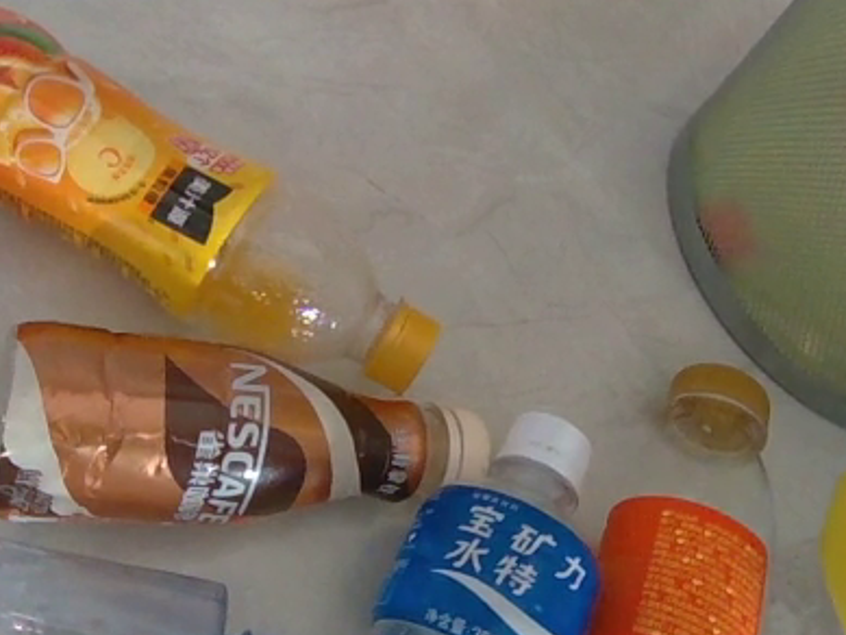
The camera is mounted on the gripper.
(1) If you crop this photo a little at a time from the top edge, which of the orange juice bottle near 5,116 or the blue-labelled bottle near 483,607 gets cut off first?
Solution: the orange juice bottle
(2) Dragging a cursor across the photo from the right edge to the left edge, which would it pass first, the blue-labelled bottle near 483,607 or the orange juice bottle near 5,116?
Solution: the blue-labelled bottle
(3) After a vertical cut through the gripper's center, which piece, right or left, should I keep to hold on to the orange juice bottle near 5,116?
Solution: left
